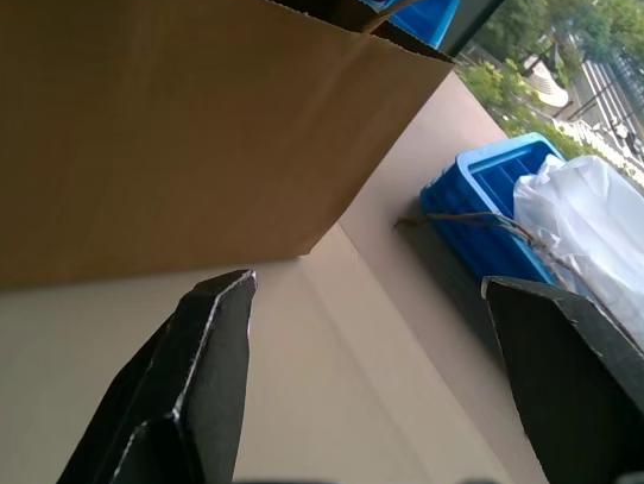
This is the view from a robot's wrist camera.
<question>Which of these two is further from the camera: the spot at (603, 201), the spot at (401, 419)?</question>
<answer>The spot at (603, 201).</answer>
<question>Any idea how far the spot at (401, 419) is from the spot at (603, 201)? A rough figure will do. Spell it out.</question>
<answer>Twenty-seven centimetres.</answer>
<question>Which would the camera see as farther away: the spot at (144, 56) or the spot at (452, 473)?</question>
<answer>The spot at (452, 473).</answer>
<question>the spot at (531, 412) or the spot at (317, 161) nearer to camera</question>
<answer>The spot at (531, 412).</answer>
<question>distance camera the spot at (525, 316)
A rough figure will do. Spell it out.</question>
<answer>Nine centimetres.</answer>
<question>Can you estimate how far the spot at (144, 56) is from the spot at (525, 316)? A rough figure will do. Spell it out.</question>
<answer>Thirteen centimetres.</answer>
